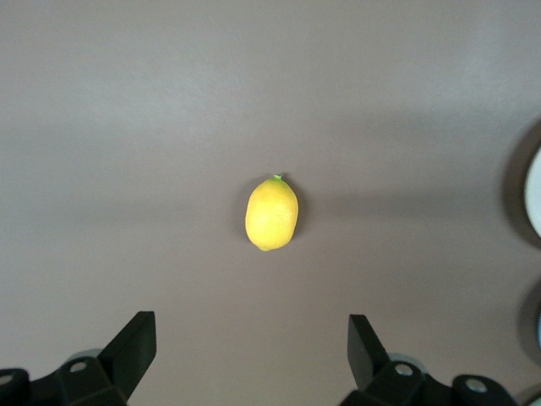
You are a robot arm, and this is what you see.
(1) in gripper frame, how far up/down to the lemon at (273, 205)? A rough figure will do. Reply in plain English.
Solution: The gripper's vertical error to the lemon at (273, 205), expressed in its own frame, is 2 in up.
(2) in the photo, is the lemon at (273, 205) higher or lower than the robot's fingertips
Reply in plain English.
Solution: The lemon at (273, 205) is higher in the photo.
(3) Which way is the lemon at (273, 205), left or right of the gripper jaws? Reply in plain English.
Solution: To reach the lemon at (273, 205), the hand has to go right.
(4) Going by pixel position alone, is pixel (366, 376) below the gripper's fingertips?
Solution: Yes.
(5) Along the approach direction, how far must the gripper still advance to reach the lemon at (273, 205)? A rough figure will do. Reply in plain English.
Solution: Measured along the approach axis, the fingertips are short of the lemon at (273, 205) by 9 in.
